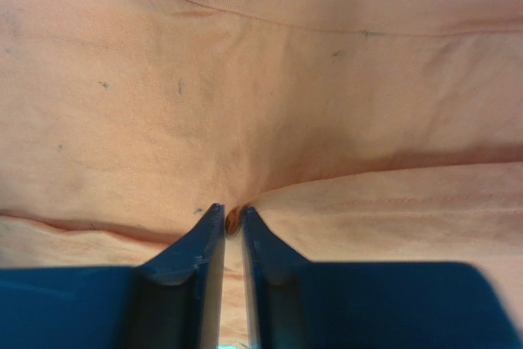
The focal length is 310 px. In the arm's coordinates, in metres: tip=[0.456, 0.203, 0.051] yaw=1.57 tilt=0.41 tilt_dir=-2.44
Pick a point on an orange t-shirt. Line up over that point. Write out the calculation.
Orange t-shirt: at (145, 109)
Spot straight below the gripper: (246, 176)
Error right in the picture ≈ -0.056 m
Error up in the picture ≈ 0.034 m
Picture right, in the arm's axes = (cos(yaw), sin(yaw)) = (cos(1.57), sin(1.57)) = (0.001, 1.000)
Picture up, in the arm's axes = (-sin(yaw), cos(yaw)) = (-1.000, 0.001)
Move = error right * picture right + error up * picture up = -0.056 * (0.001, 1.000) + 0.034 * (-1.000, 0.001) = (-0.034, -0.056) m
Goal = tip + move = (0.456, 0.203) + (-0.034, -0.056) = (0.422, 0.147) m
Distance to move = sqrt((-0.034)^2 + (-0.056)^2) = 0.066 m
Lined up before moving (within 0.02 m)? 0.066 >= 0.02, so no
